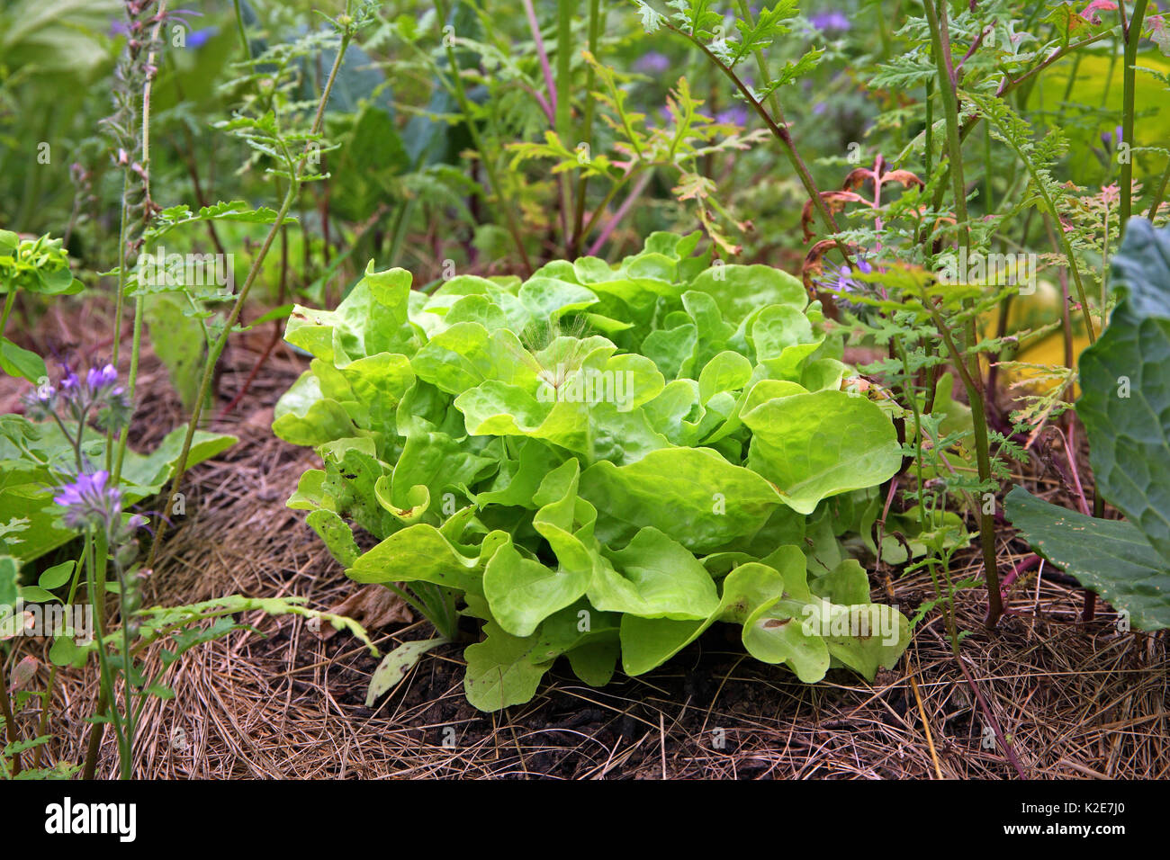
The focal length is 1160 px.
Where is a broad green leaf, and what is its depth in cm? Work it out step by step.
Position in the image: (679, 497)
Opposite edges: (580, 493), (779, 502)
Size in pixels = sqrt((779 - 580)**2 + (502 - 493)**2) = 199 px
Physical size ~ 8.8 cm
Depth = focal length * physical size / size in pixels = 1160 * 8.8 / 199 = 51.3 cm
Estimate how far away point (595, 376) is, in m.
0.50
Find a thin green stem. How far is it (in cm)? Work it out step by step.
Position in the image: (240, 307)
Opposite edges: (147, 564), (347, 31)
Size in pixels = sqrt((347 - 147)**2 + (564 - 31)**2) = 569 px
Physical size ~ 25.2 cm
Depth = focal length * physical size / size in pixels = 1160 * 25.2 / 569 = 51.4 cm
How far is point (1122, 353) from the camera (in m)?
0.45
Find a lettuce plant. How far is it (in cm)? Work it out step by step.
Position in the image: (600, 462)
Opposite edges: (277, 406), (872, 514)
Size in pixels = sqrt((872 - 277)**2 + (514 - 406)**2) = 605 px
Physical size ~ 27.5 cm
Depth = focal length * physical size / size in pixels = 1160 * 27.5 / 605 = 52.7 cm
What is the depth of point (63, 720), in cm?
55.1
